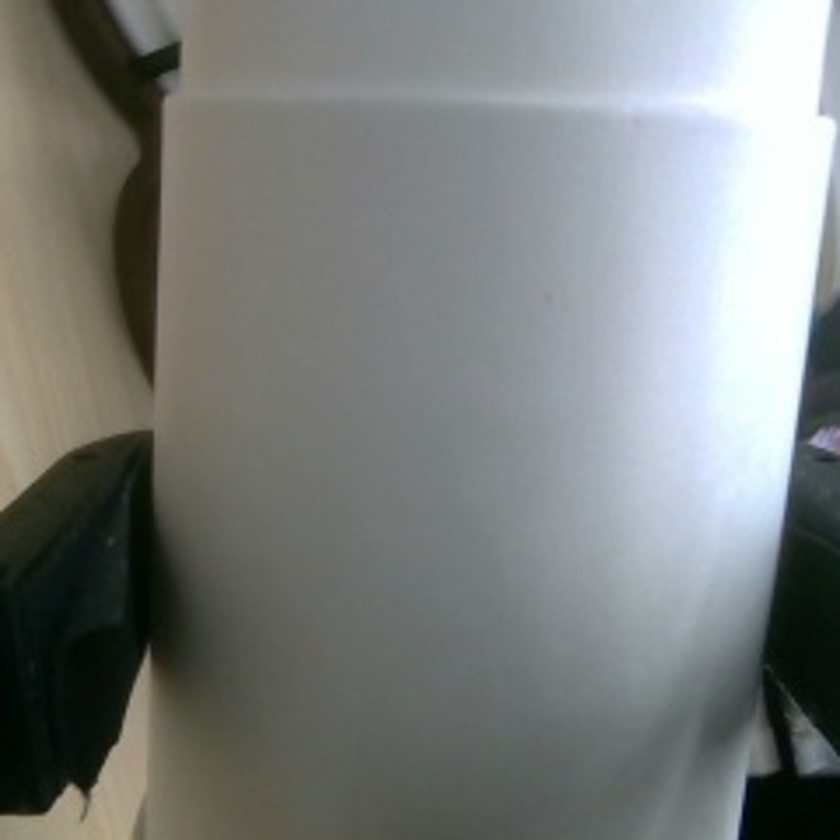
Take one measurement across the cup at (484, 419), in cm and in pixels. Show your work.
Actual span ≈ 6.1 cm
Edge pixels: (155, 414), (792, 425)
Span in pixels = √((792 − 155)² + (425 − 414)²) = 637 px
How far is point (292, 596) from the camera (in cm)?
6.7
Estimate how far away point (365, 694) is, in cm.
6.6
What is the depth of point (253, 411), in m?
0.066
